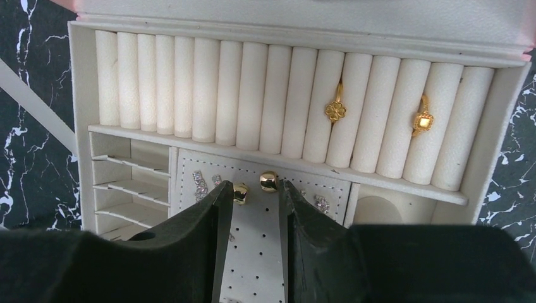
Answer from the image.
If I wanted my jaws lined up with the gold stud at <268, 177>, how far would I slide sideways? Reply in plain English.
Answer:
0.8 cm to the right, approximately.
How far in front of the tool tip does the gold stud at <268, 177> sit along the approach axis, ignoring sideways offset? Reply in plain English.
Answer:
About 0.5 cm, forward only.
